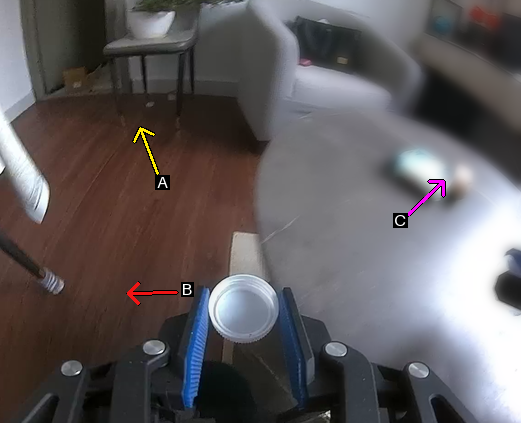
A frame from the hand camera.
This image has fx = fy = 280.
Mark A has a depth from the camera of 1263mm.
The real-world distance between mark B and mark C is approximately 726mm.
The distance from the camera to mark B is 667mm.
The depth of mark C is 251mm.
